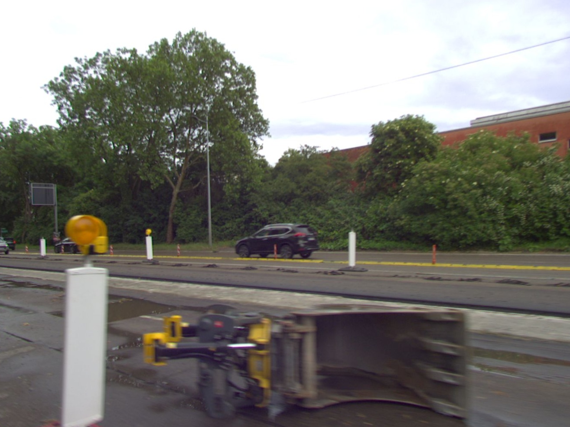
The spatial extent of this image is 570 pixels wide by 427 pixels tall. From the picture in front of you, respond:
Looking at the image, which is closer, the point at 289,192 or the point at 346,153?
the point at 289,192

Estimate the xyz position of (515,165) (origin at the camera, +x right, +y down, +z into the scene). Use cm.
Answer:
(1250, -255, 2533)

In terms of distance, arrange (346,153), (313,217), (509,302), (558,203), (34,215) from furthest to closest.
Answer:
(34,215) → (346,153) → (313,217) → (558,203) → (509,302)

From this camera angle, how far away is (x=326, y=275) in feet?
43.1

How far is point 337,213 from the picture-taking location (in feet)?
99.9

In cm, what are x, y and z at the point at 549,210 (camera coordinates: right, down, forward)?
(1184, -11, 2094)

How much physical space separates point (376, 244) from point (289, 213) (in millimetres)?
8149

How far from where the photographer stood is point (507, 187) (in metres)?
21.9

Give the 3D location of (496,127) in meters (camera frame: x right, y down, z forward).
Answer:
(13.70, -5.39, 30.13)

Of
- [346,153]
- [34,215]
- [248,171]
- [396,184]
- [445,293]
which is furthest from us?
[34,215]

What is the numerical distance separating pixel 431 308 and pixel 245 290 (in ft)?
15.3

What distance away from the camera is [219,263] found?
19825mm

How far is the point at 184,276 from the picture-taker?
47.1 ft

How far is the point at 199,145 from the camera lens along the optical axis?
42.0 m

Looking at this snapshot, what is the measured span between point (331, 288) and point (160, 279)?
238 inches

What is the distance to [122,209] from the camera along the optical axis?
134 ft

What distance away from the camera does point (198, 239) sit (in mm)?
35982

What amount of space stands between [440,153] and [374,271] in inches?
490

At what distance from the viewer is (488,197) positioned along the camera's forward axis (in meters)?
22.2

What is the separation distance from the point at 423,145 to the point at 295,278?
17.8m

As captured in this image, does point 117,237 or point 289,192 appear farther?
point 117,237

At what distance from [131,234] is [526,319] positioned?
38733 millimetres
